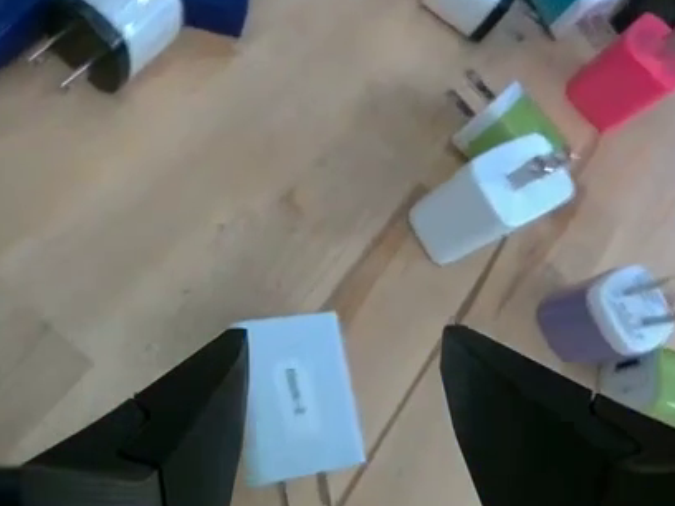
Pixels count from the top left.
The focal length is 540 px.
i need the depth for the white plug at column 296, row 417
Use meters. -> 0.16m, roughly.
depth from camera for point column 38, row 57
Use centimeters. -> 18cm from the camera.
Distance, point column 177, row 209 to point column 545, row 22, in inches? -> 8in
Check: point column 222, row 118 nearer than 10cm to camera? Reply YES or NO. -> NO
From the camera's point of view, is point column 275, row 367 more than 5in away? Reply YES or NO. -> YES
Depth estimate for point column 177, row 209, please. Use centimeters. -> 19cm or so.
